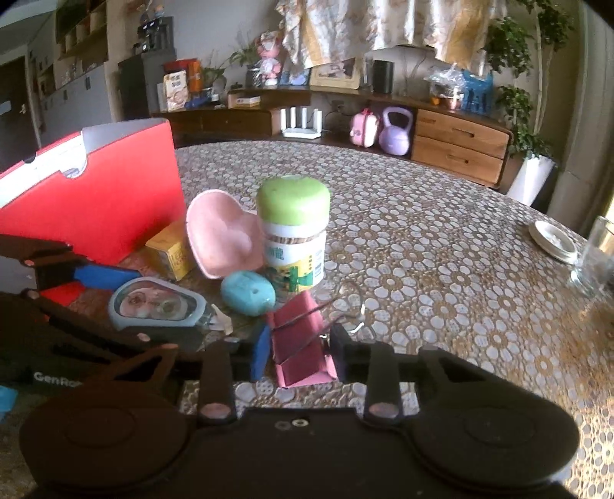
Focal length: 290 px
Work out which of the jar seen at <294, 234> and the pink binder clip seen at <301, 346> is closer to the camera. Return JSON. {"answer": "pink binder clip"}
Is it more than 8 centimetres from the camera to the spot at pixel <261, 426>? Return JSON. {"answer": false}
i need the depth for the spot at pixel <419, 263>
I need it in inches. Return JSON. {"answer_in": 9.3}
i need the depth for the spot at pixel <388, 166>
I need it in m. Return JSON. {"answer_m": 0.420}
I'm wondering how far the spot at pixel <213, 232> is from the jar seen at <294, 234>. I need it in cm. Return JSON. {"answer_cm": 8.4}
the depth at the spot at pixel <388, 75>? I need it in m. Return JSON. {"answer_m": 1.362}
